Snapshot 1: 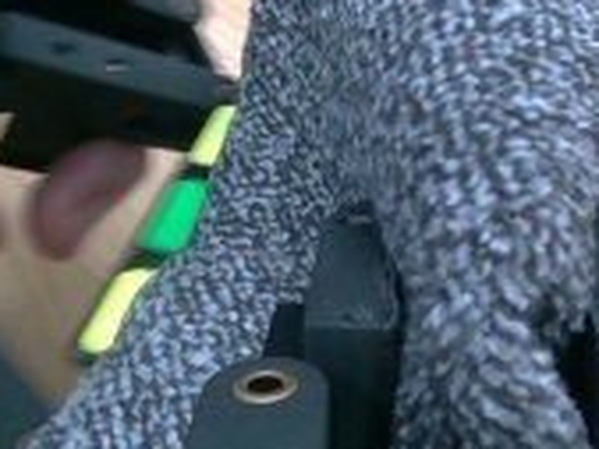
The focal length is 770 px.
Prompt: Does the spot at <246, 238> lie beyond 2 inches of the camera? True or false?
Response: true

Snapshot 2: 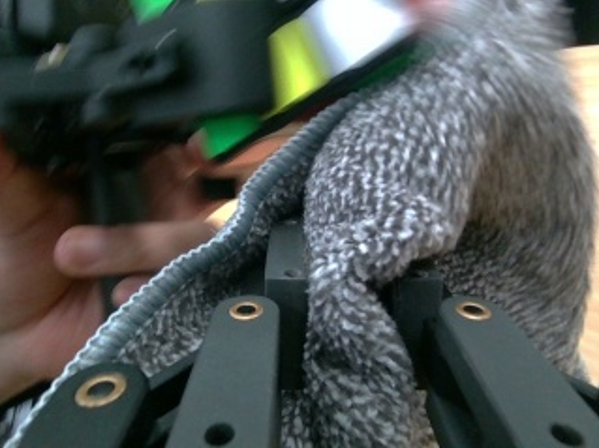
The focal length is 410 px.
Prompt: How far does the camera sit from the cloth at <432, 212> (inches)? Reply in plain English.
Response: About 2.9 inches.

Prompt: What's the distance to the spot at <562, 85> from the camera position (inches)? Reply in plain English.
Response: Looks like 3.3 inches.

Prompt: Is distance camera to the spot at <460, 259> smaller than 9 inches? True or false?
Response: true

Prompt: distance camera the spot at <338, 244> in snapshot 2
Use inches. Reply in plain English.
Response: Depth: 3.0 inches.

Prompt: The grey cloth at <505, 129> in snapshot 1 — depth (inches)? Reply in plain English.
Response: It's 3.0 inches away.

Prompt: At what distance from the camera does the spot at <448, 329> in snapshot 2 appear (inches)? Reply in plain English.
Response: 2.7 inches, roughly.

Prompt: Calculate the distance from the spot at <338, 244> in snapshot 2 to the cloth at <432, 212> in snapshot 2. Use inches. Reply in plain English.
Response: Somewhere around 0.7 inches.

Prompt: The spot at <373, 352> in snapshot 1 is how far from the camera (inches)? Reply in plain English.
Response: The camera is 2.9 inches from the spot at <373, 352> in snapshot 1.

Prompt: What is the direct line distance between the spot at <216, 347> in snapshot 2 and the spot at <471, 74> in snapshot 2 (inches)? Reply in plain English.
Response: Close to 2.8 inches.

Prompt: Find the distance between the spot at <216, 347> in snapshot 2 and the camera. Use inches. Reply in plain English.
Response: Roughly 2.4 inches from the viewpoint.

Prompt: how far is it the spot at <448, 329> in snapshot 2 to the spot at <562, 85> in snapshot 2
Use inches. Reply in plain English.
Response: Somewhere around 2.3 inches.

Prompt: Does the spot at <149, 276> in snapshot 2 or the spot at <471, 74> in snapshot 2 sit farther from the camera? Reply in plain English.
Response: It's the spot at <149, 276> in snapshot 2.

